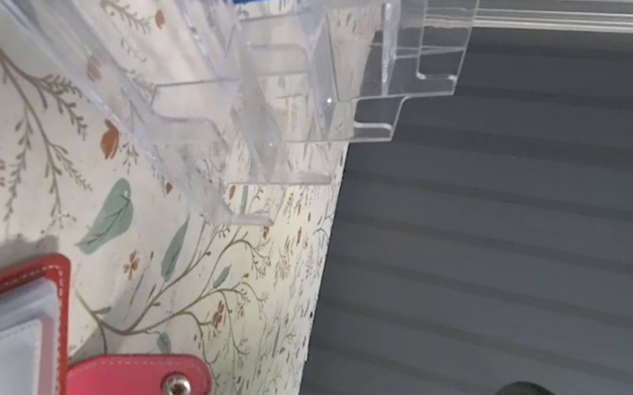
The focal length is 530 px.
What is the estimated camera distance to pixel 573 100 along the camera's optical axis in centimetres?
77.6

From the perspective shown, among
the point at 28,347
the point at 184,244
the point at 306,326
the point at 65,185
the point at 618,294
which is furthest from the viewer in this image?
the point at 618,294

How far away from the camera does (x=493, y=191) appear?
2.518ft

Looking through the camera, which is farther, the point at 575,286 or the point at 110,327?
the point at 575,286

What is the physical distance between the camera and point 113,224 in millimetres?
169

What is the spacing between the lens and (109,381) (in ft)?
0.529

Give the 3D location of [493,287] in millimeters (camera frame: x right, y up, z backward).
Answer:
(201, -106, -747)

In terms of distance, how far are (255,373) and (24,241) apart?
326mm

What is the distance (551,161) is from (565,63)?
116 mm

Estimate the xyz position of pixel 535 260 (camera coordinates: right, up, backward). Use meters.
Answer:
(0.245, -0.074, -0.747)

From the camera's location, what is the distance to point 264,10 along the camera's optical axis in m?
0.172

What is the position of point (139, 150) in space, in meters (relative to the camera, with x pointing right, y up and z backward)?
(-0.062, 0.016, -0.180)

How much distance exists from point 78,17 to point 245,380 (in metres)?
0.321

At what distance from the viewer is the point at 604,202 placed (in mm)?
752

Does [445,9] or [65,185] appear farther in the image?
[445,9]

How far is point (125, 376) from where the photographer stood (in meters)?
0.164

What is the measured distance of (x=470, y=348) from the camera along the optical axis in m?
0.737

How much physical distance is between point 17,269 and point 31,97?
4.1cm

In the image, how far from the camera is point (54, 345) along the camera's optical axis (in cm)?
12.8

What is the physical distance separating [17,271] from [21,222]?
0.012m

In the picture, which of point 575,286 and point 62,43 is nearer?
point 62,43

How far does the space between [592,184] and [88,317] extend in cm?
70.8

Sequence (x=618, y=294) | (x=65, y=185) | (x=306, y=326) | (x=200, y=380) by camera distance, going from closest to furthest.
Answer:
(x=65, y=185), (x=200, y=380), (x=306, y=326), (x=618, y=294)
